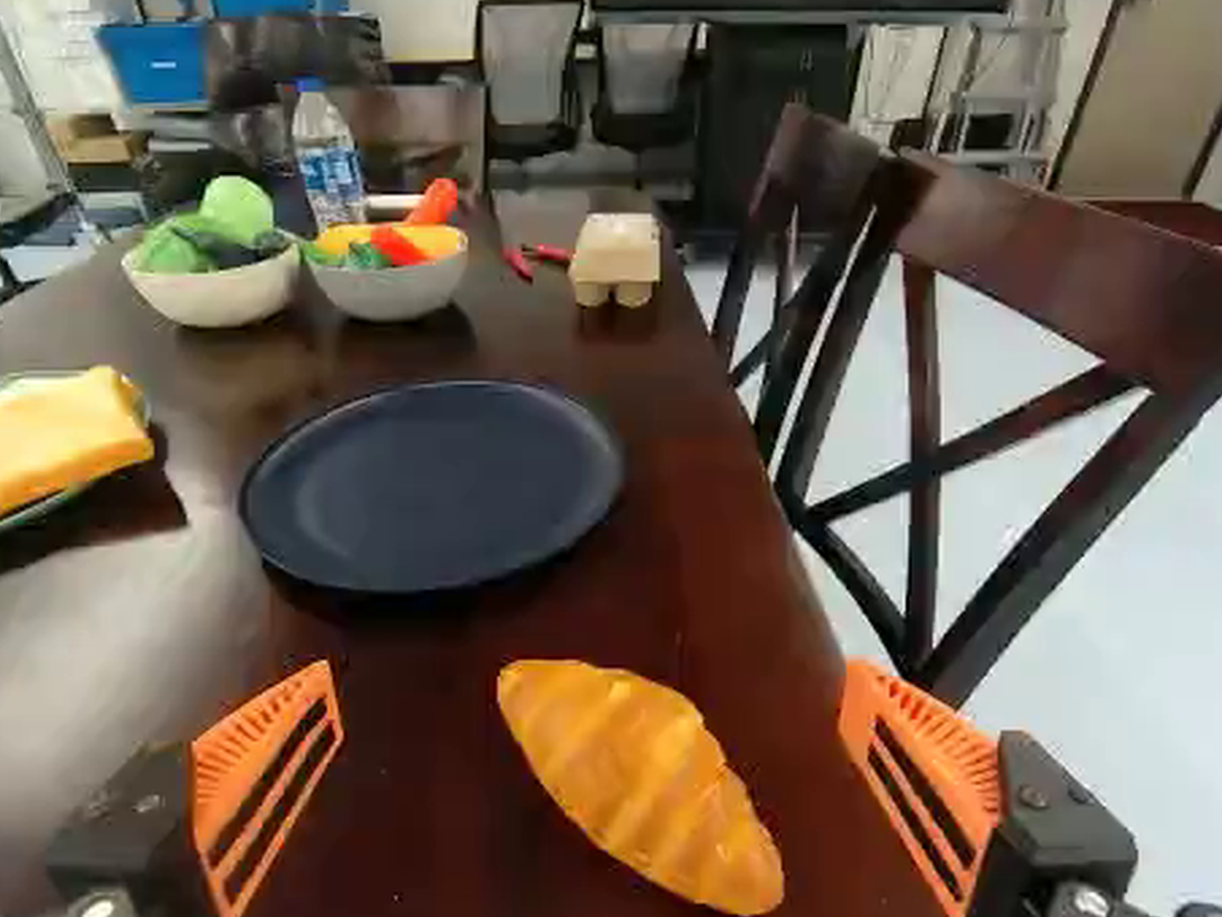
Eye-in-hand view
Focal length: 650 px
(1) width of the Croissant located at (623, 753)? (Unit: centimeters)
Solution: 6.0cm
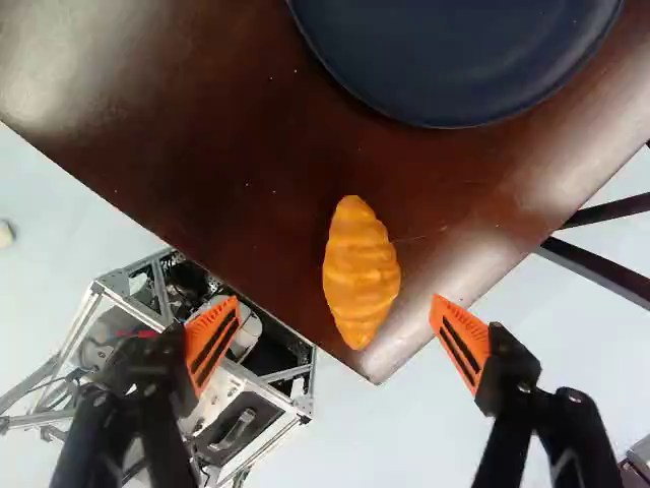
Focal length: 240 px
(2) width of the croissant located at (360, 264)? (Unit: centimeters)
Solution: 6.4cm
